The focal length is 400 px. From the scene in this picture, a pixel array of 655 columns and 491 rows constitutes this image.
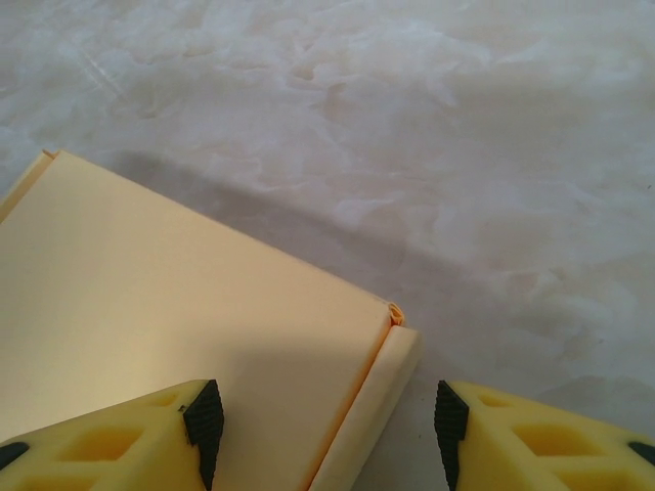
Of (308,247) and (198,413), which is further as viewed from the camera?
(308,247)

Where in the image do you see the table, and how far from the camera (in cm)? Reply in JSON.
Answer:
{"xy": [439, 113], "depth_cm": 16.4}

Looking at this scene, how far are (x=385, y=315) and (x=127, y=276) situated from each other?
0.252 ft

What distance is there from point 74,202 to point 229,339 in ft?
0.268

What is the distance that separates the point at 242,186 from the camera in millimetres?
175

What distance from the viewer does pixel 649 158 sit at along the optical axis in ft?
0.438

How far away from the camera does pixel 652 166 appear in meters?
0.132

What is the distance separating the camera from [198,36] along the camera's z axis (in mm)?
230

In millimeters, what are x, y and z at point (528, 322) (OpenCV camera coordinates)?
(62, 22, 123)

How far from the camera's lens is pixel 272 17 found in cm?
21.9

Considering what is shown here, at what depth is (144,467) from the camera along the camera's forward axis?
0.059 meters

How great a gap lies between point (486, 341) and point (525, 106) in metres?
0.093

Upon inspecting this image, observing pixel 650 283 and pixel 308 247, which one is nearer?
pixel 650 283

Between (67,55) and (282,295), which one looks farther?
(67,55)

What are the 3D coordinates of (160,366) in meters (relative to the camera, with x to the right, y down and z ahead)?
(-0.044, 0.031, 0.105)

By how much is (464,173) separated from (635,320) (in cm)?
7.1

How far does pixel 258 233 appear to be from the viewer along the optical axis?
0.533 ft

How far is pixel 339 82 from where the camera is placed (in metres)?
0.186
